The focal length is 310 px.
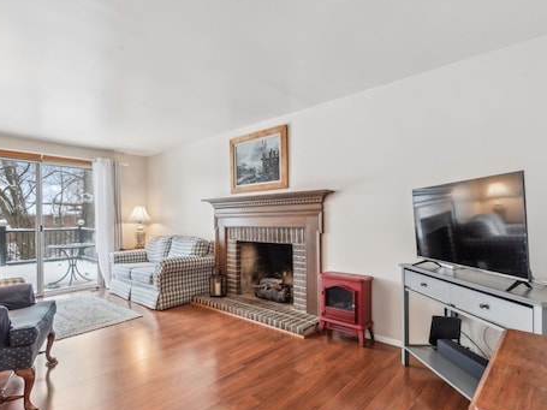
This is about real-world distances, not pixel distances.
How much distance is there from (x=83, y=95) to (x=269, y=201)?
85.6 inches

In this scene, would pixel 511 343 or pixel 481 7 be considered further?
pixel 481 7

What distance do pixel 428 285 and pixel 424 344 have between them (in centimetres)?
62

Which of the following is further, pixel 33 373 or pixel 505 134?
pixel 505 134

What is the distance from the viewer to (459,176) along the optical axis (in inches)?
101

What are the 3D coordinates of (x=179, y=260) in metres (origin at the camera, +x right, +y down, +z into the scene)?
(-1.22, 0.72, 3.83)

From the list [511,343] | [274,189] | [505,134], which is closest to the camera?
[511,343]

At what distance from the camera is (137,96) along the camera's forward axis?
9.55 ft

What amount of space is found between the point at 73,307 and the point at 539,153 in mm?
4700

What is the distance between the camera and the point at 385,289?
290 cm

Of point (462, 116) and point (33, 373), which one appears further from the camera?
point (462, 116)

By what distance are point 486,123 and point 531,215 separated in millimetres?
711

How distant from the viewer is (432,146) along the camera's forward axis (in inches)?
106

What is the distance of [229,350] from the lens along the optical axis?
101 inches

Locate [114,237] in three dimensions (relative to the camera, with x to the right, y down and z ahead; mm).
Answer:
(-2647, 547, 4847)

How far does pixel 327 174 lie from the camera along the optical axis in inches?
130

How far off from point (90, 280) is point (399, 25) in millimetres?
5235

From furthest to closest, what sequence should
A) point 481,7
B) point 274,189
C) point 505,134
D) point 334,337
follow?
point 274,189, point 334,337, point 505,134, point 481,7

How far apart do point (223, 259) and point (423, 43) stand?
3.16 m

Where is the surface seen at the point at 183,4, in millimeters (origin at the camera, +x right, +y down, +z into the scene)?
(-506, -1095, 1714)

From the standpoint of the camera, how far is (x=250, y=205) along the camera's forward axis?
3827 mm

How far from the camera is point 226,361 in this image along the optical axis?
2360 millimetres

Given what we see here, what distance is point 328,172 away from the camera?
329cm
